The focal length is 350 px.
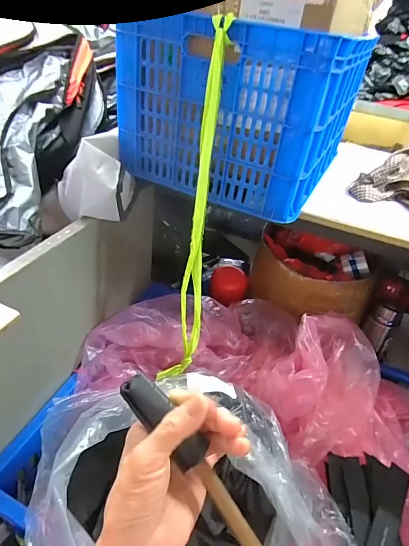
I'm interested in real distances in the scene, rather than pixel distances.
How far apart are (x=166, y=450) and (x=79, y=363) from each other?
1.936 ft

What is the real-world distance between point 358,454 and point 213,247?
974 millimetres

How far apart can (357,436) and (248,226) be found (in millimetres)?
910

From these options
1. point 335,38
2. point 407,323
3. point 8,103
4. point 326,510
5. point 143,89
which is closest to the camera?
point 335,38

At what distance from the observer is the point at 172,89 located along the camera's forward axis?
2.133 ft

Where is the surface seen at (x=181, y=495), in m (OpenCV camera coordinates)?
(-0.017, 0.168, 0.267)

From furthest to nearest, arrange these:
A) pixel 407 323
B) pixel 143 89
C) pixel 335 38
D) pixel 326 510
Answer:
pixel 407 323
pixel 143 89
pixel 326 510
pixel 335 38

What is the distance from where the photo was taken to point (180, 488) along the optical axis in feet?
0.884

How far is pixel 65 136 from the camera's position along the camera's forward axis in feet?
2.418

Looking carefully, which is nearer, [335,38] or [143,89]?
[335,38]

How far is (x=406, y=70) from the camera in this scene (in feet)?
6.247

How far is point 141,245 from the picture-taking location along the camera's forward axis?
88.6 cm

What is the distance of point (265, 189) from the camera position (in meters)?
0.664

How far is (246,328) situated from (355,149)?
0.827 m

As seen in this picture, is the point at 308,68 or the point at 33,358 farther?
the point at 33,358

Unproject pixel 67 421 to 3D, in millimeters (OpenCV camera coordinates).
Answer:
(-205, 222, 528)

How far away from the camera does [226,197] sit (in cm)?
70.7

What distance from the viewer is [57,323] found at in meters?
0.686

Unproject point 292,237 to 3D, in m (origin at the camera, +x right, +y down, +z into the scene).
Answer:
(0.256, -0.102, 1.024)

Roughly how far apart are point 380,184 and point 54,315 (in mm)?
794

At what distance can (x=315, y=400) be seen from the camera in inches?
29.56

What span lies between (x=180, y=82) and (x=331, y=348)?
2.067 ft
